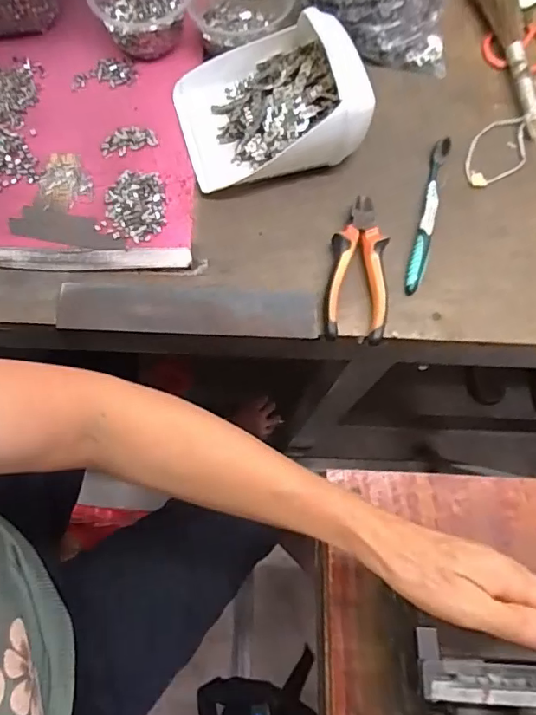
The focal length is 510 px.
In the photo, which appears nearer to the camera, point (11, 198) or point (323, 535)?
point (323, 535)

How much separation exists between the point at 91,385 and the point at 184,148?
12.59 inches

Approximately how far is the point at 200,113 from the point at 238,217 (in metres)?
0.125

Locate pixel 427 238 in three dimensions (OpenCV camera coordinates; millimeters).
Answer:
(150, -115, 531)

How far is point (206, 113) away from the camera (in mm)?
556

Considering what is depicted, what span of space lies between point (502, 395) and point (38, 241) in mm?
1053

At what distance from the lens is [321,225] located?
54.0 centimetres

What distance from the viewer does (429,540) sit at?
34.6 cm

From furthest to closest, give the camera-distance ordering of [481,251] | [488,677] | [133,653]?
[481,251] → [133,653] → [488,677]

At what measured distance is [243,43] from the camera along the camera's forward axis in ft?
1.807

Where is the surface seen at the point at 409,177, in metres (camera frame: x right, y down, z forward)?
(0.139, -0.185, 0.559)

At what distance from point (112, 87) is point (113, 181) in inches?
4.91

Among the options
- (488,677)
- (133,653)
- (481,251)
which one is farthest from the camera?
(481,251)

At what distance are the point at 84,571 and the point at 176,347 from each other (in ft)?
0.863

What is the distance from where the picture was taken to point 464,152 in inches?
22.75

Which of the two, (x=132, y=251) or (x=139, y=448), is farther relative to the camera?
(x=132, y=251)

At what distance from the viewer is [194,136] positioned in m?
0.550

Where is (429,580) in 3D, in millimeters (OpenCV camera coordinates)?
(96, 137, 327)

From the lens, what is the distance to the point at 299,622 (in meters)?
1.015

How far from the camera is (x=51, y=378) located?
1.077 feet

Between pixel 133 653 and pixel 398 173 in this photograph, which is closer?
pixel 133 653

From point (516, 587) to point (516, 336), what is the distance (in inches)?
10.07

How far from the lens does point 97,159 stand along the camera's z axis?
52.6 cm
